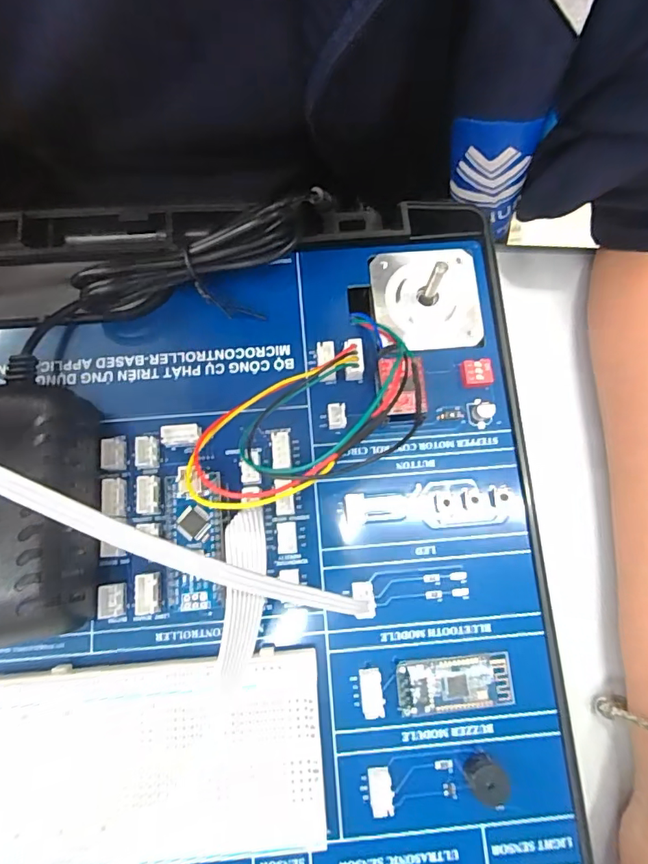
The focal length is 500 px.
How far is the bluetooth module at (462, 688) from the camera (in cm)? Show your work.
Edges: (397, 690), (512, 679)
Real size ≈ 3.8 cm
Apparent size = √((512 - 397)² + (690 - 679)²) = 116 px
Distance = focal length × real size / apparent size = 500 × 3.8 / 116 = 16.4 cm
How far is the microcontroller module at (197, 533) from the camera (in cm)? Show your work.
Edges: (181, 466), (180, 613)
Real size ≈ 5.0 cm
Apparent size = √((181 - 180)² + (613 - 466)²) = 147 px
Distance = focal length × real size / apparent size = 500 × 5.0 / 147 = 17.0 cm
